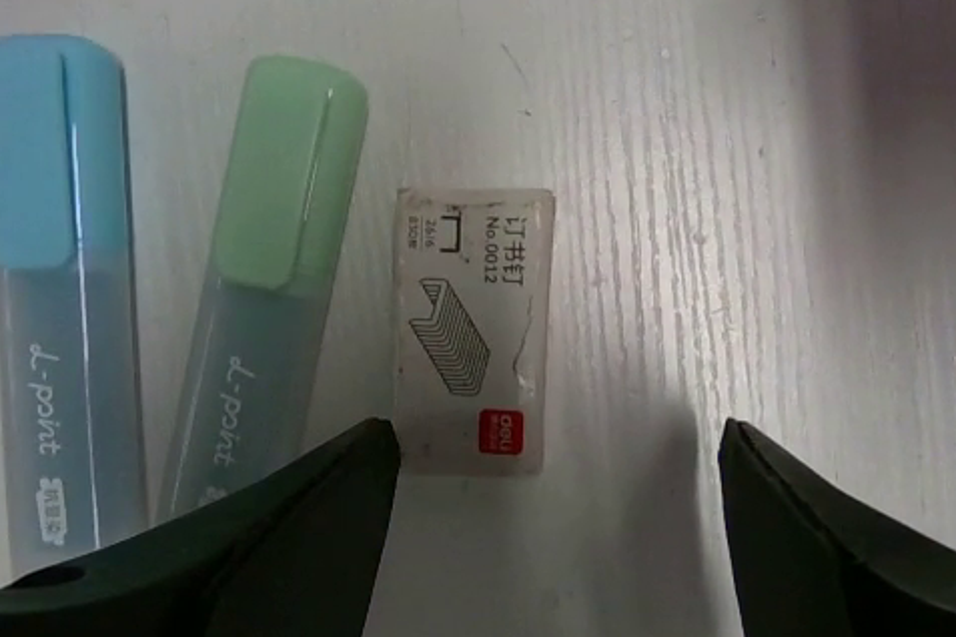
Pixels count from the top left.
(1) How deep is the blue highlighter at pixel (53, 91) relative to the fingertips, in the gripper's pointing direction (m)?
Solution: 0.047 m
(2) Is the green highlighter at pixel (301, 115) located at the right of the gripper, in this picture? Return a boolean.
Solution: false
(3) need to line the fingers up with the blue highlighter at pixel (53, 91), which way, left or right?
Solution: left
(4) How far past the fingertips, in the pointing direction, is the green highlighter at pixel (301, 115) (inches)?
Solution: 1.9 in
